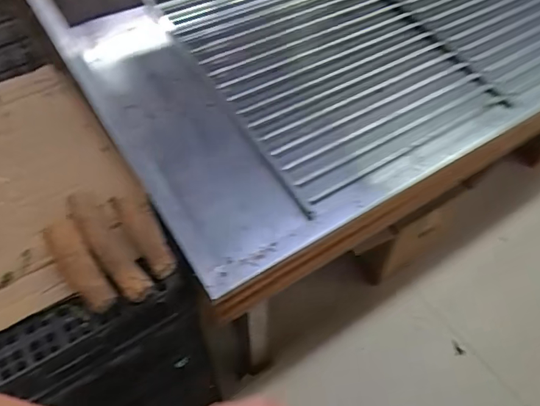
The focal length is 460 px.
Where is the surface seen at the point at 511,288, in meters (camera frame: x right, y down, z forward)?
(0.772, 0.273, 1.447)

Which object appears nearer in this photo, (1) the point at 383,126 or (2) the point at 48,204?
(2) the point at 48,204

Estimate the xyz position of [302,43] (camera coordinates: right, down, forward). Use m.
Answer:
(0.072, -0.351, 0.997)

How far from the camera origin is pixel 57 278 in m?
0.716

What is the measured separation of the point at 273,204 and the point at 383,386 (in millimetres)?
777

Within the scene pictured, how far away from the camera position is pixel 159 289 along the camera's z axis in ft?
2.298

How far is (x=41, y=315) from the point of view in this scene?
0.679 m

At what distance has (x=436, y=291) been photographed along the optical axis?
1458 mm

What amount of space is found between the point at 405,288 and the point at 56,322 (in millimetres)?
1101

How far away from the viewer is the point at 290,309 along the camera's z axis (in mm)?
1375

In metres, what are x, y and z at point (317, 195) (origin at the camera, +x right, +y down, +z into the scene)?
(0.089, -0.015, 0.855)

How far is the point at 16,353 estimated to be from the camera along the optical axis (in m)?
0.644

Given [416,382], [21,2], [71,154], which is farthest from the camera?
[416,382]

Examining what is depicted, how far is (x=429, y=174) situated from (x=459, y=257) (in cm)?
80.6

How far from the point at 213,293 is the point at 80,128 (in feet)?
1.386

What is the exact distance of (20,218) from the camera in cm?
74.7

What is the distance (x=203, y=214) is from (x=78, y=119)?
0.308m

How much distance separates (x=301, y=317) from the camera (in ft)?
4.547

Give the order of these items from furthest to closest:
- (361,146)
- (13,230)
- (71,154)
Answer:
(361,146) > (71,154) > (13,230)

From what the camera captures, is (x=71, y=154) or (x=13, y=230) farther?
(x=71, y=154)

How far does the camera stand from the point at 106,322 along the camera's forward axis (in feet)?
2.198

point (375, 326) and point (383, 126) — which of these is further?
point (375, 326)

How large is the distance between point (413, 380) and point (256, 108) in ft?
3.019
